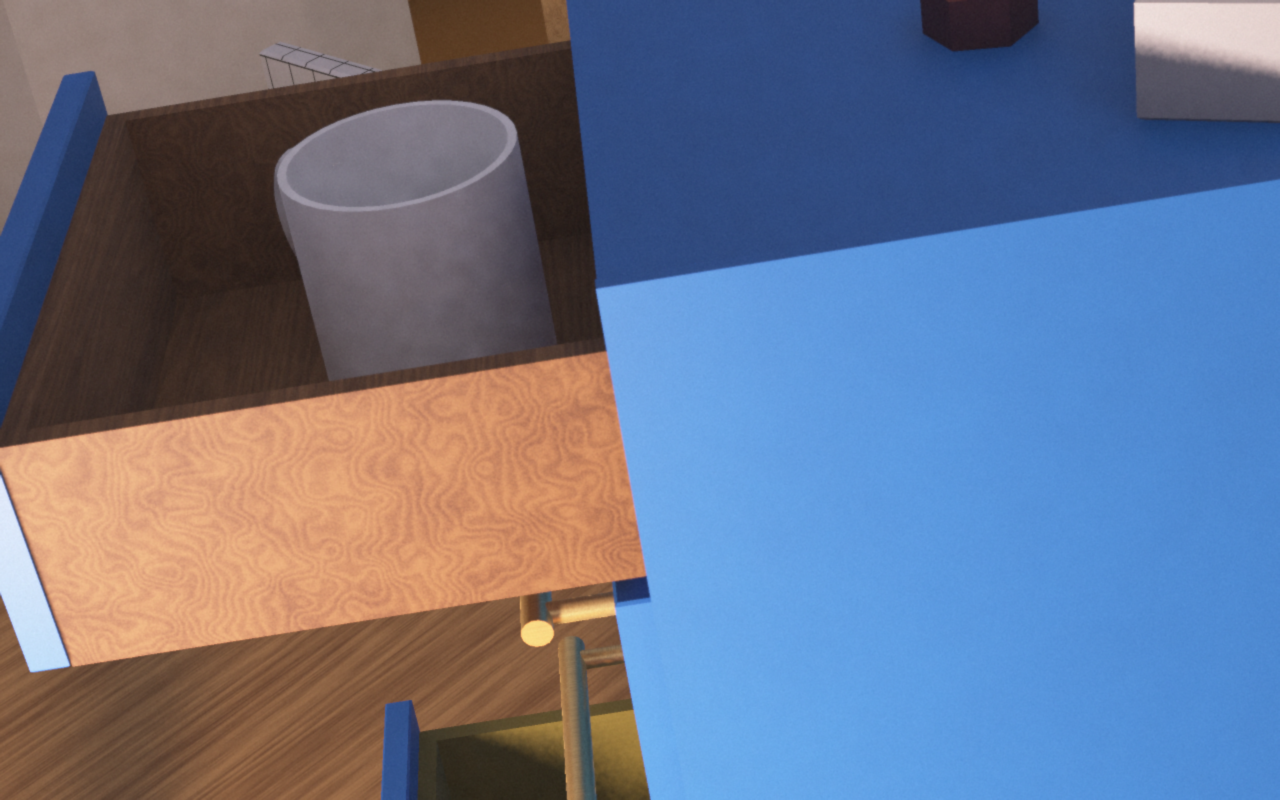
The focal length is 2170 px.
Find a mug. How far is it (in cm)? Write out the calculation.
Pixel: (417, 251)
Edge pixels: (297, 258), (532, 214)
Size in pixels = √((532 - 297)² + (258 - 214)²) = 239 px
True size ≈ 7.9 cm
Distance = focal length · true size / size in pixels = 2170 · 7.9 / 239 = 71.7 cm
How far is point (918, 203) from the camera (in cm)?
60.3
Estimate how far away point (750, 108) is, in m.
0.671
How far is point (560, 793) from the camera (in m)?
0.987
